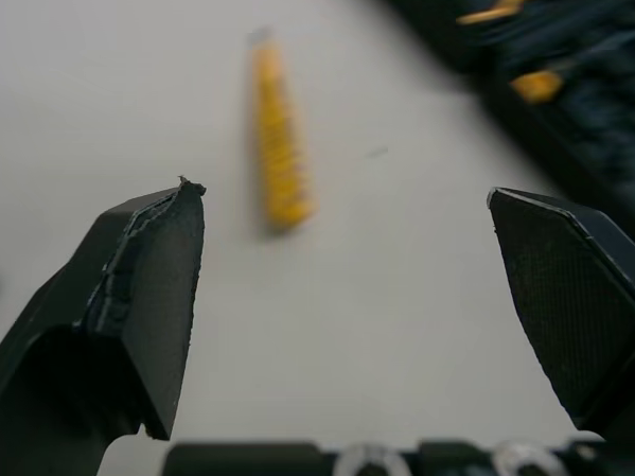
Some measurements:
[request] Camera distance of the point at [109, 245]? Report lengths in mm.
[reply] 63
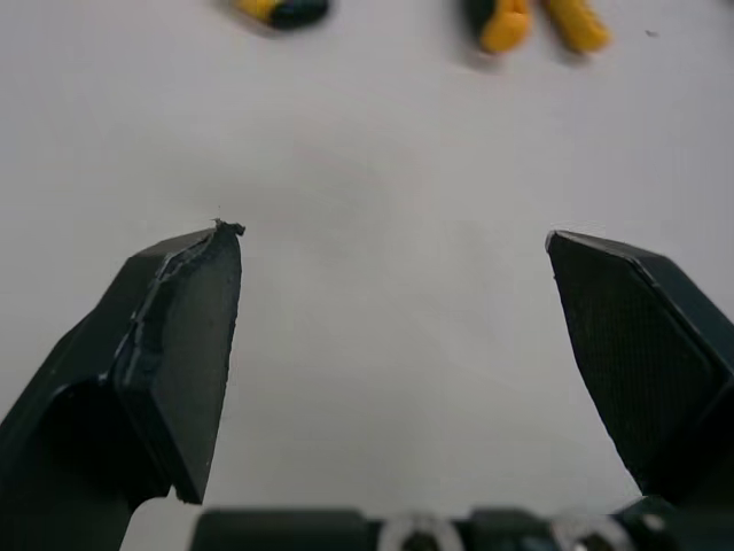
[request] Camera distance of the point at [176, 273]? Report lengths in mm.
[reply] 66
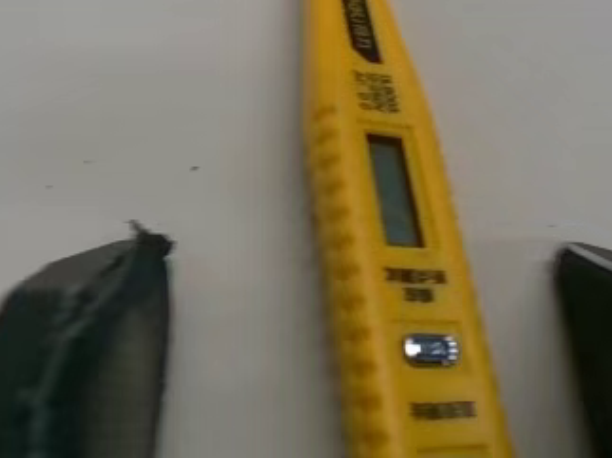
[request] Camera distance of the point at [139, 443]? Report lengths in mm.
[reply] 78
